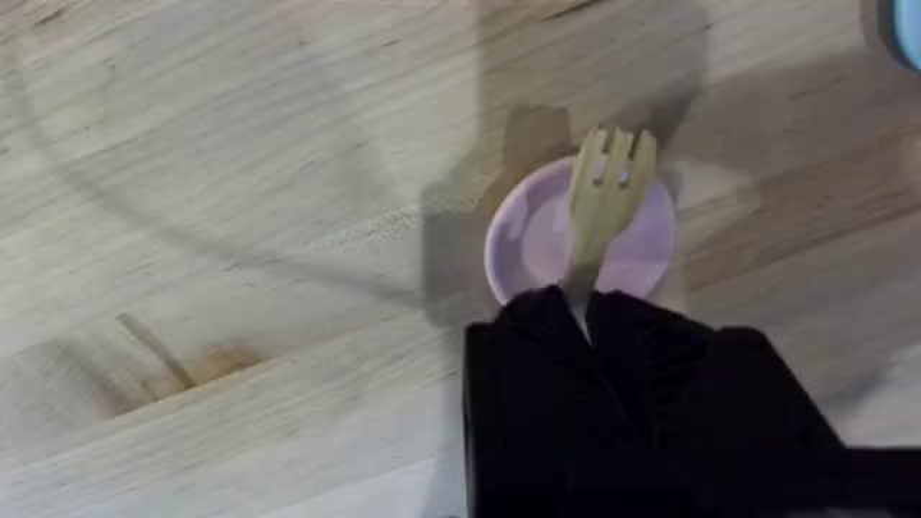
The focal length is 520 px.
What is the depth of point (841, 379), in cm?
28.5
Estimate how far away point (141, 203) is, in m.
0.195
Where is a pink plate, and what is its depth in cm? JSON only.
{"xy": [536, 239], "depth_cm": 21.6}
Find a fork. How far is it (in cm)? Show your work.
Position in the image: (605, 187)
Edge pixels: (569, 197), (627, 225)
Apparent span = √((627 − 569)² + (225 − 197)²) = 64 px
True span ≈ 2.4 cm
Depth = focal length × true span / apparent span = 520 × 2.4 / 64 = 19.5 cm
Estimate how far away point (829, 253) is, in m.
0.243
